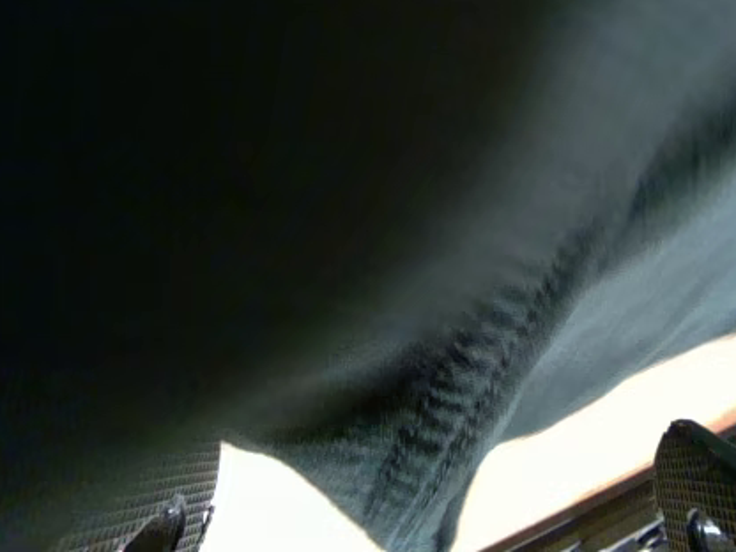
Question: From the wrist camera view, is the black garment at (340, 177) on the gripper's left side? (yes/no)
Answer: Yes.

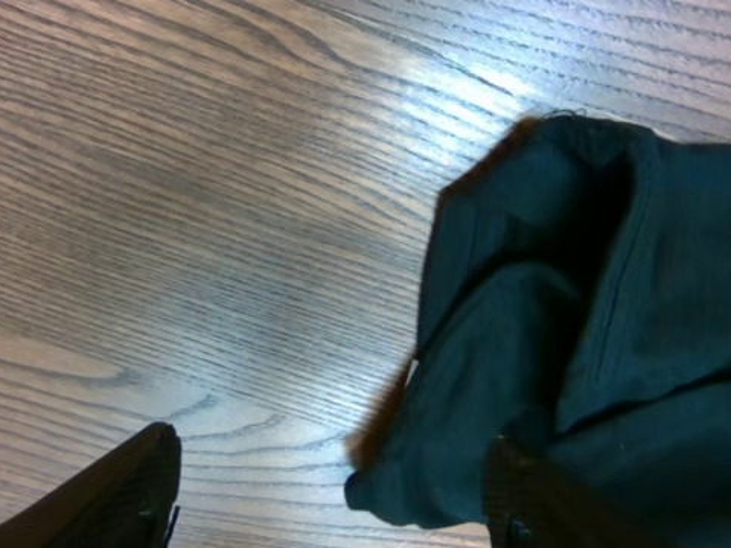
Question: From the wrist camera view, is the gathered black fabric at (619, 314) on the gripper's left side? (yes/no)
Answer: No.

